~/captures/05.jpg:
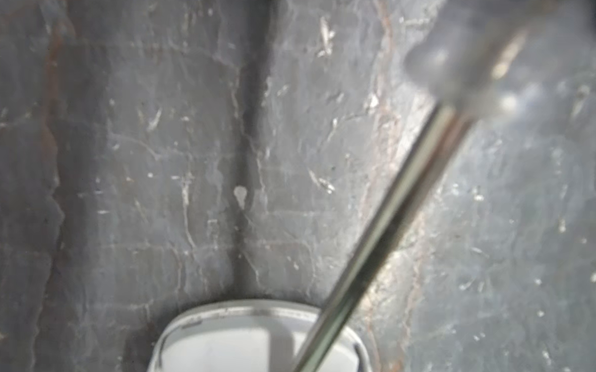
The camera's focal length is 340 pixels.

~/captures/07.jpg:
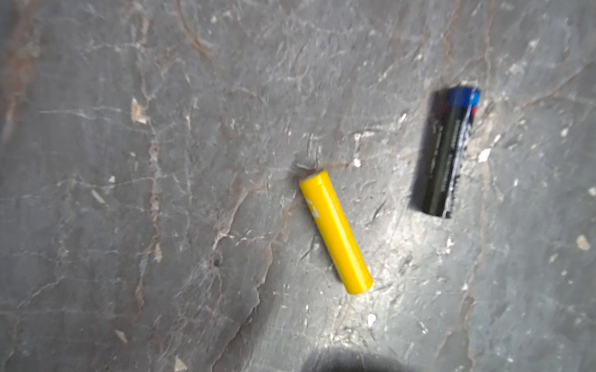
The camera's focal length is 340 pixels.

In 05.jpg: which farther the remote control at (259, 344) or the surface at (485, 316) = surface at (485, 316)
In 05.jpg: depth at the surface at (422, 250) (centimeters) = 9.5
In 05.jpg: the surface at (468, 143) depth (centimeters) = 9.3
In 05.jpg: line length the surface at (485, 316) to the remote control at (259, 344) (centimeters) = 6.7
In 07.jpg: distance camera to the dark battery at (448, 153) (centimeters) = 12.5
